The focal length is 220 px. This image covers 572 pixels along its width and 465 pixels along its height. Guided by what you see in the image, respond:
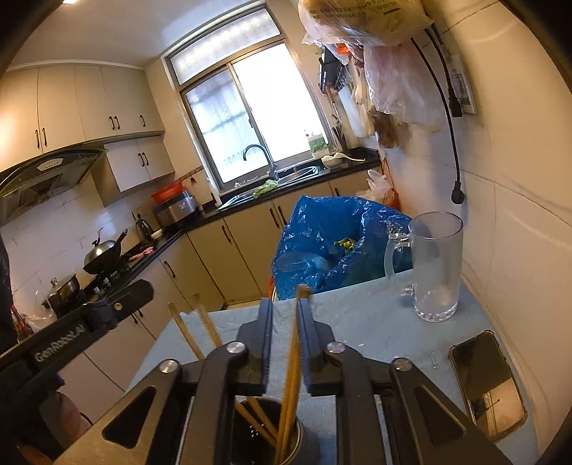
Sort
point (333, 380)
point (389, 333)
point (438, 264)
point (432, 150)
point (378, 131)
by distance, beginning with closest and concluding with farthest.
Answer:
point (333, 380) < point (438, 264) < point (389, 333) < point (432, 150) < point (378, 131)

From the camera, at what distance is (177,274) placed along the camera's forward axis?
4.505ft

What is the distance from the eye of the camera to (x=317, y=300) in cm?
43.0

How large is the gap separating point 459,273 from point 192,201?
1752 millimetres

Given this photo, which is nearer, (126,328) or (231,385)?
(231,385)

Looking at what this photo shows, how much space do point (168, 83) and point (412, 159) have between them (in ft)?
7.25

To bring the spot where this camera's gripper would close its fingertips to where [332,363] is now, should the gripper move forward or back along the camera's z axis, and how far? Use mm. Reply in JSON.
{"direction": "back", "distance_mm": 59}

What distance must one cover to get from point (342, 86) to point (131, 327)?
6.244 feet

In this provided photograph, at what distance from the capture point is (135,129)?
133.1 centimetres

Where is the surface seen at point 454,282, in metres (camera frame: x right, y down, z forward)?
(0.247, 0.051, 0.239)

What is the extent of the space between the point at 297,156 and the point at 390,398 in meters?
1.94

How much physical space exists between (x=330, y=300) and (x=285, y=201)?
3.278 ft

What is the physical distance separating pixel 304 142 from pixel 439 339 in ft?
5.96

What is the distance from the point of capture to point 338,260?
69.6 cm

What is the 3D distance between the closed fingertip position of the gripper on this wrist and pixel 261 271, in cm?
150.1

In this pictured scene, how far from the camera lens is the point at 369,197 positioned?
3.371 feet

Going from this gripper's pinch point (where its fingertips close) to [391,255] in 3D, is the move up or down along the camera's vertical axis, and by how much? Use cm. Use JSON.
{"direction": "up", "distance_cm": 2.4}

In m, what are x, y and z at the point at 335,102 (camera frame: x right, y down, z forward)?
(0.392, -1.068, 1.330)

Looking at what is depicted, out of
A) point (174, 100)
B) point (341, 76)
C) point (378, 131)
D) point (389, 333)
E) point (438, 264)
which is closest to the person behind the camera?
point (438, 264)

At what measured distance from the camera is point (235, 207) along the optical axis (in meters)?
1.41

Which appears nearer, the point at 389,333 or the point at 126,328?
the point at 389,333

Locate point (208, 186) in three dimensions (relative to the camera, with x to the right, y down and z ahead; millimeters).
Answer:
(-685, -567, 1917)

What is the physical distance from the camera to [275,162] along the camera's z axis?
184.9cm

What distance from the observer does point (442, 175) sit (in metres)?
0.46

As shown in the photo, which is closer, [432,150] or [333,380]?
[333,380]

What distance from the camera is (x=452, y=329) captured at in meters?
0.24

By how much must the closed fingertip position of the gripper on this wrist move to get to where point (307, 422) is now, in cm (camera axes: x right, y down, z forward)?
(3.2, 18.8, 8.5)
